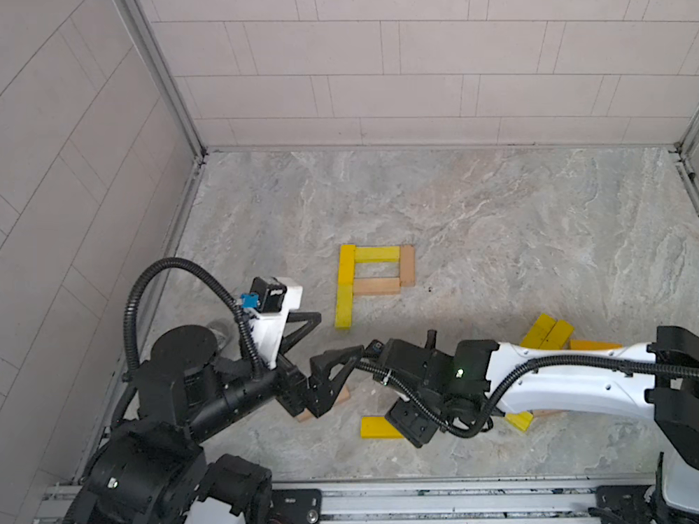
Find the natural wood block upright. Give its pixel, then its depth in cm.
(368, 285), 98.6 cm
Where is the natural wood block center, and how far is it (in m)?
(408, 250), 1.030 m
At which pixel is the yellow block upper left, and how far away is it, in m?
(346, 252), 1.025 m
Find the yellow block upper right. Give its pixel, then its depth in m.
(362, 253), 1.041 m
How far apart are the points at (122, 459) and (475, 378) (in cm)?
35.2
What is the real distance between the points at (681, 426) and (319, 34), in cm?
89.4
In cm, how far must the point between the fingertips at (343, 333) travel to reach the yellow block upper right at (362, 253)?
41.0
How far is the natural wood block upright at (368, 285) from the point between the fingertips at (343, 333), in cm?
35.2
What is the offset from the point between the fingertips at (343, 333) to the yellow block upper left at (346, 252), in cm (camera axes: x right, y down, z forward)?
-5.4, -5.3, 39.0
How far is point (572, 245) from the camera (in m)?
1.058
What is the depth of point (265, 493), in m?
0.660
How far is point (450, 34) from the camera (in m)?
1.033
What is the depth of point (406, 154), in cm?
122.0
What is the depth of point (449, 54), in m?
1.074
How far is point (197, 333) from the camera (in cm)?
48.9
